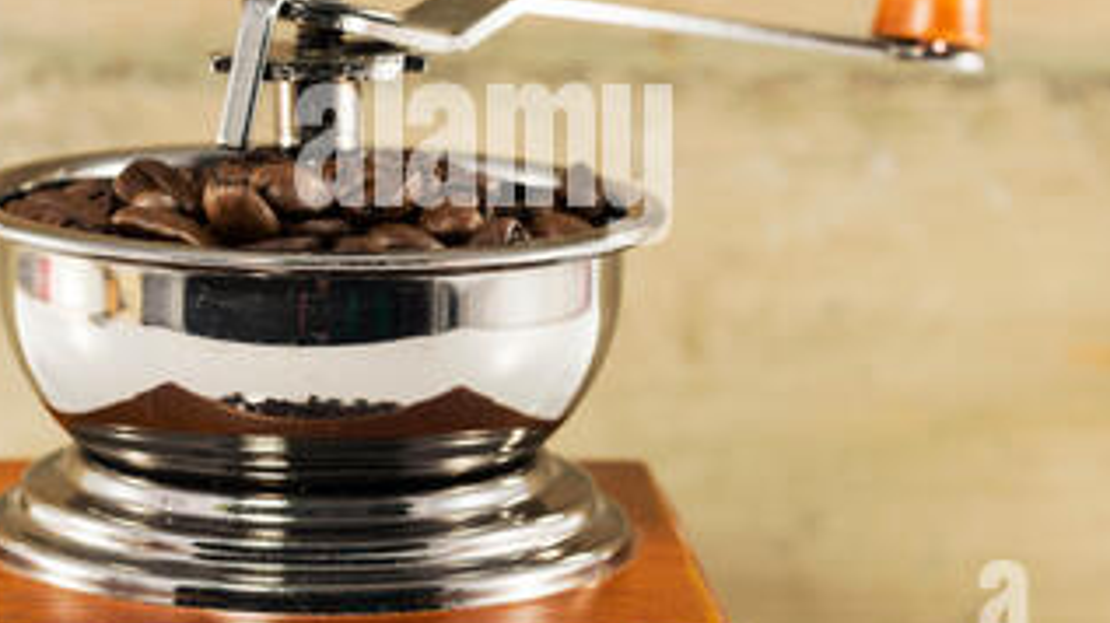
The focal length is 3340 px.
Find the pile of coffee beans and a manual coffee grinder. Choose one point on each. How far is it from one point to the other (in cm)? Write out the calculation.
Pile of coffee beans: pixel (320, 201), depth ≈ 48.2 cm
Manual coffee grinder: pixel (390, 320), depth ≈ 46.7 cm
Gap in the image plane ≈ 2.0 cm
Depth gap = 48.2 - 46.7 = 1.5 cm
Straight-line distance = √(gap in the image plane² + depth gap²) = √(2.0² + 1.5²) = 2.5 cm
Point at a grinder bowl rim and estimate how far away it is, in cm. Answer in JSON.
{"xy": [250, 257], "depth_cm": 45.7}
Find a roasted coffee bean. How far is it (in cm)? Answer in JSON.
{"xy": [162, 225], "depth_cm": 47.2}
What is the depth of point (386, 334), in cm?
46.7
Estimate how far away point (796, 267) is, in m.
0.62
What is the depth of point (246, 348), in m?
0.46
